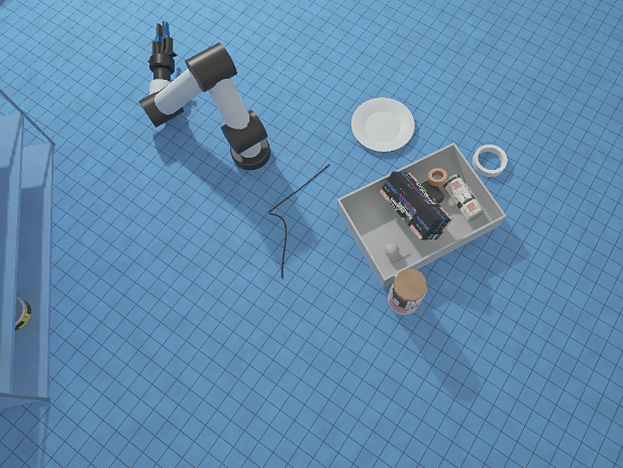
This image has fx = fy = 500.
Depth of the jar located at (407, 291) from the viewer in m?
1.19 m
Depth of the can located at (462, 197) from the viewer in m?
1.37 m
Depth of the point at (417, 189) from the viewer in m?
1.33 m
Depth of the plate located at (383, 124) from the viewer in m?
1.53 m
